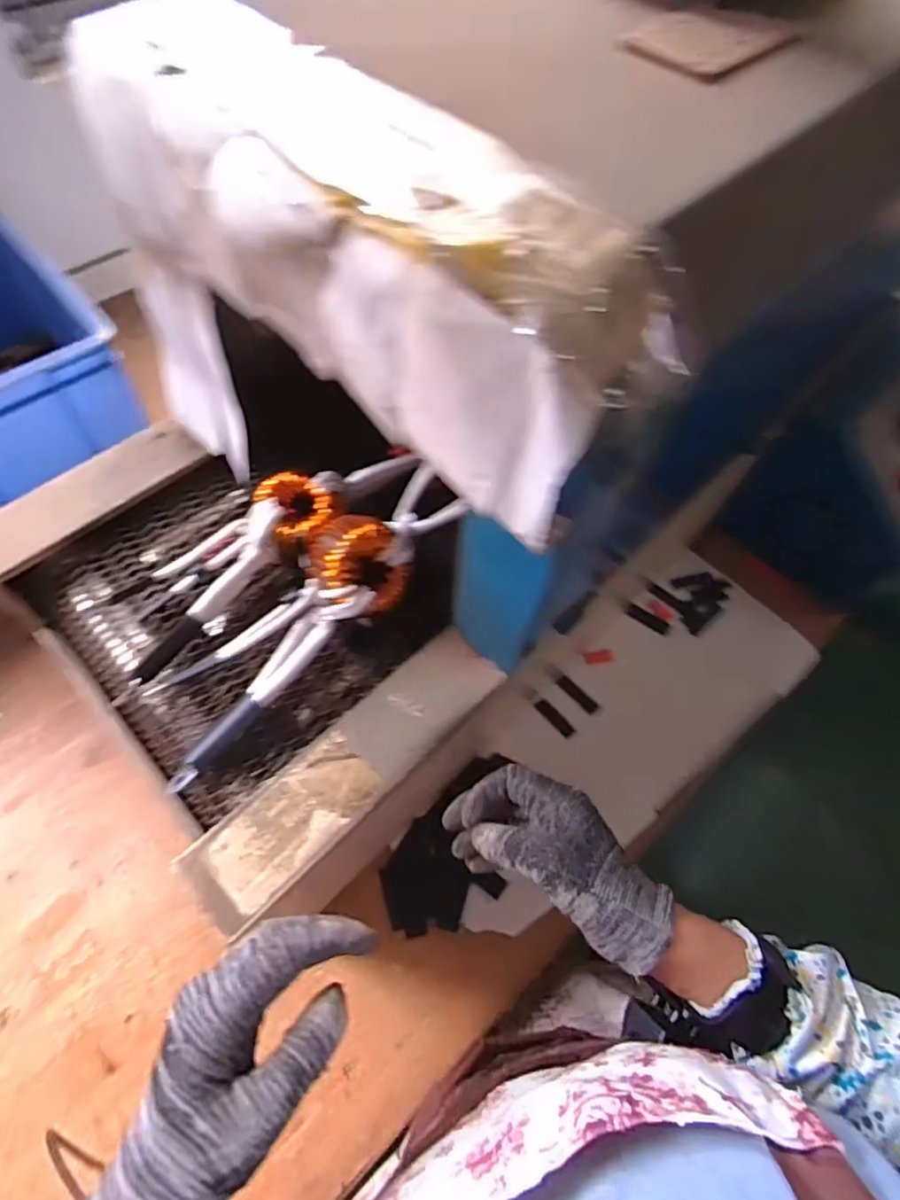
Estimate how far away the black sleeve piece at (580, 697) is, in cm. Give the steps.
Edge pixels: (559, 677), (597, 712)
True span ≈ 6.5 cm
Span in the image = √((597 − 559)² + (712 − 677)²) = 52 px
Focal length ≈ 590 px
Depth = focal length × true span ÷ span in the image = 590 × 6.5 ÷ 52 = 73.8 cm
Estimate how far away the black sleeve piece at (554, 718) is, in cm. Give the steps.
Edge pixels: (536, 700), (573, 736)
True span ≈ 6.3 cm
Span in the image = √((573 − 536)² + (736 − 700)²) = 52 px
Depth = focal length × true span ÷ span in the image = 590 × 6.3 ÷ 52 = 71.5 cm
